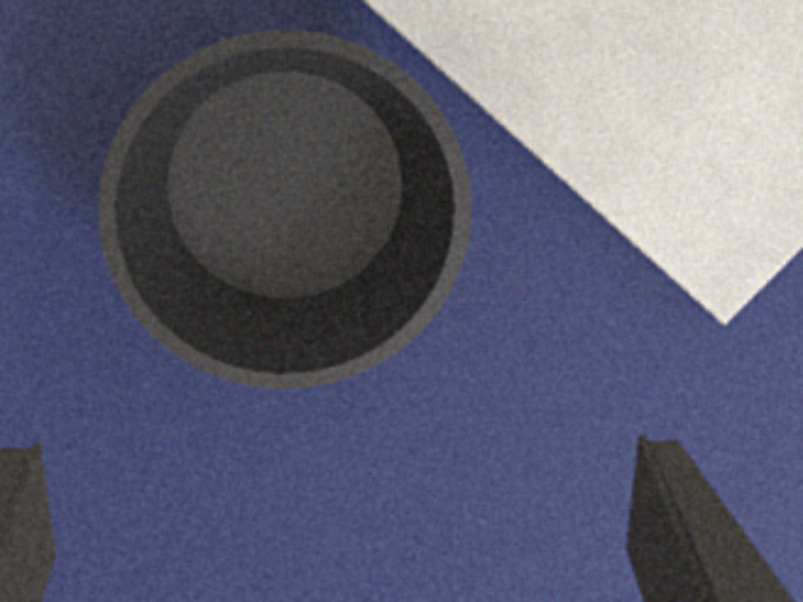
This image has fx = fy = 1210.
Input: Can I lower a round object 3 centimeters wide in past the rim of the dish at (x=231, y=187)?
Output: yes
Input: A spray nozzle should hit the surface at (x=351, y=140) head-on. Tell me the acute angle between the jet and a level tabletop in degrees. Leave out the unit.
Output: 90
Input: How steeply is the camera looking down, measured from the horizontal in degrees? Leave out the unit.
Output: 69
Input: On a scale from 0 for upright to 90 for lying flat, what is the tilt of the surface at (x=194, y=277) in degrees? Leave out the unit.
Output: 23
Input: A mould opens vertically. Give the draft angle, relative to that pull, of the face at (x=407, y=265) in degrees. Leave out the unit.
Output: 21
